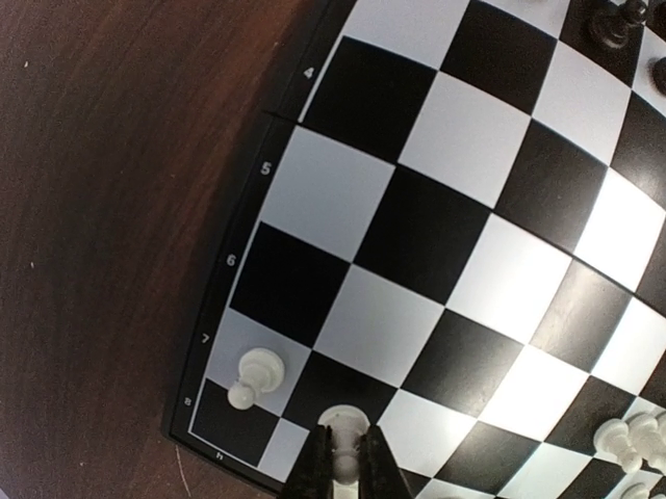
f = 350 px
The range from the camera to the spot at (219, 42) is 115 millimetres.
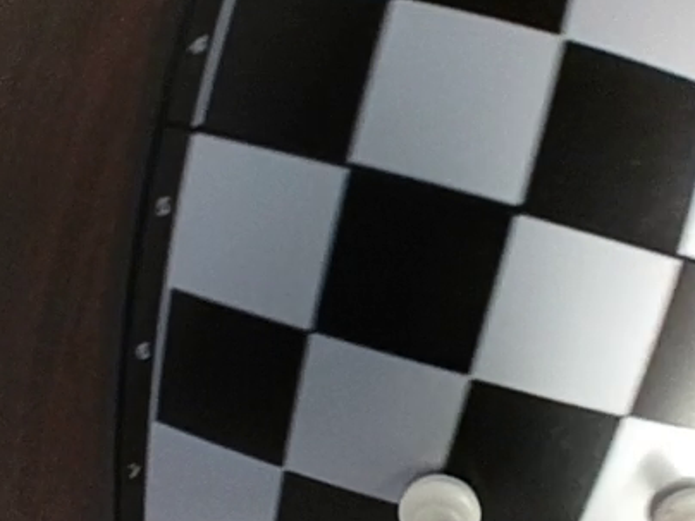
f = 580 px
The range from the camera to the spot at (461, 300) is 103 millimetres.
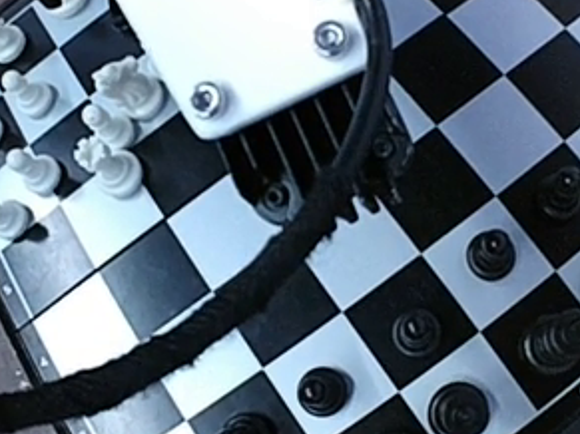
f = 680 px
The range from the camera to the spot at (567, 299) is 203 millimetres.
